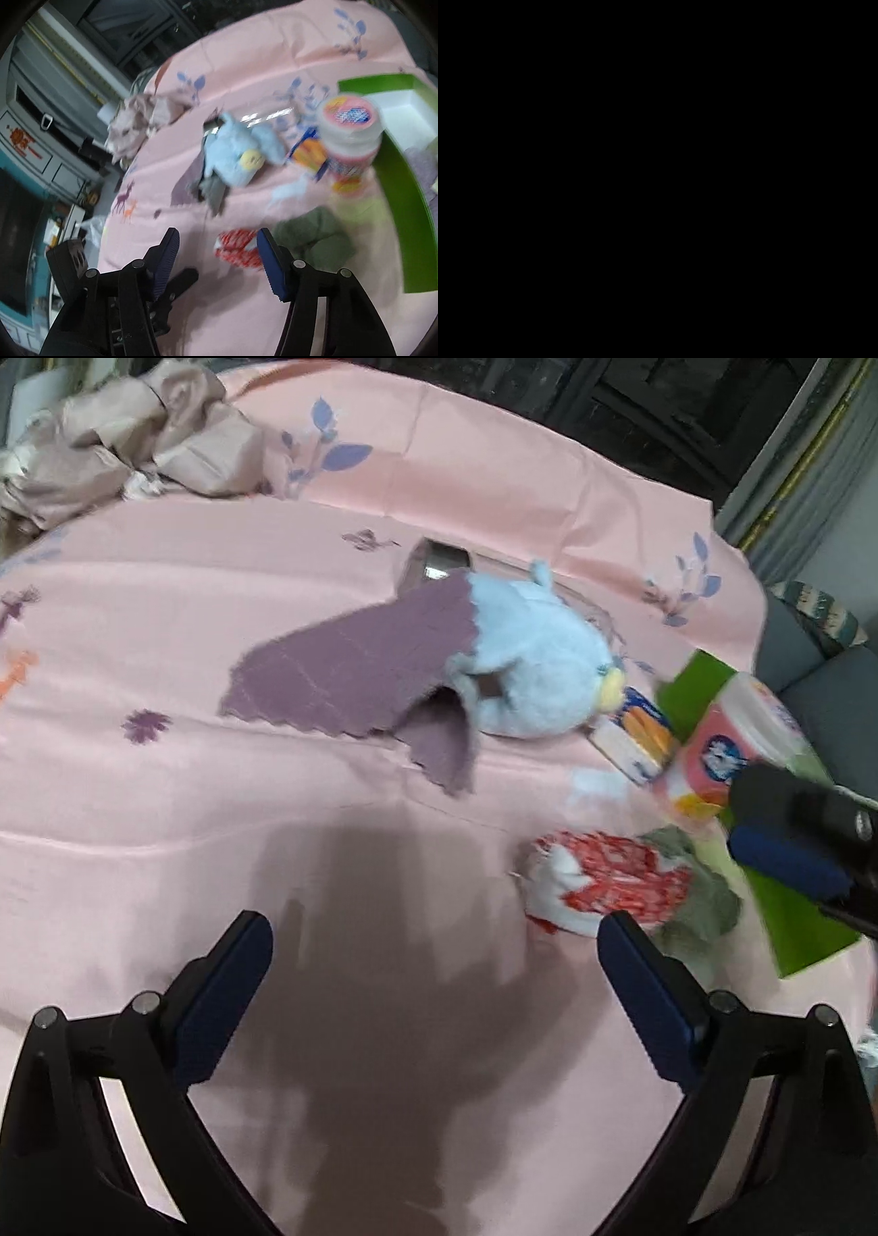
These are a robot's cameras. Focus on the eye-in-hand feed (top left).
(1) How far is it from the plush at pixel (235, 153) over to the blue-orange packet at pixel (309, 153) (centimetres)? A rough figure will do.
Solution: It's about 10 cm.
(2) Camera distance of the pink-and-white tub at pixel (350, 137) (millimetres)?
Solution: About 92 mm from the camera.
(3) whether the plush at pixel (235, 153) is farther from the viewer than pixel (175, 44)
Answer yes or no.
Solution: No.
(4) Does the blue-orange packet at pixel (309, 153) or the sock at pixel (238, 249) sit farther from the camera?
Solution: It's the blue-orange packet.
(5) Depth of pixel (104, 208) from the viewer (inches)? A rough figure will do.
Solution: Pixel (104, 208) sits about 62 in away.
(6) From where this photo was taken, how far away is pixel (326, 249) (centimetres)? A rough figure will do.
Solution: Maybe 12 cm.
